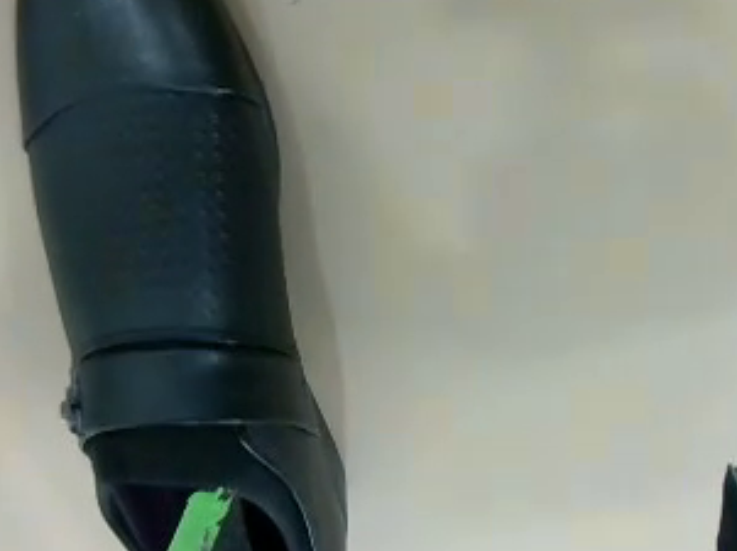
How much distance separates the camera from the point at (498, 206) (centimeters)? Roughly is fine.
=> 31
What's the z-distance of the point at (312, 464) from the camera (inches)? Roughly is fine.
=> 11
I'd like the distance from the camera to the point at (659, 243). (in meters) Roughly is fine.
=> 0.31
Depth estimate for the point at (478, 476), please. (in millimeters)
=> 370
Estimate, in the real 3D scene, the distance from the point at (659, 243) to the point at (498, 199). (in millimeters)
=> 63
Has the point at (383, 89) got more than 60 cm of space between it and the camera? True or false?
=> False
